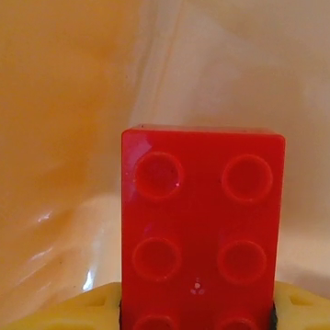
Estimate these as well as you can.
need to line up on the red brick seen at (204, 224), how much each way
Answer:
Right 0.2 cm, up 3.2 cm.
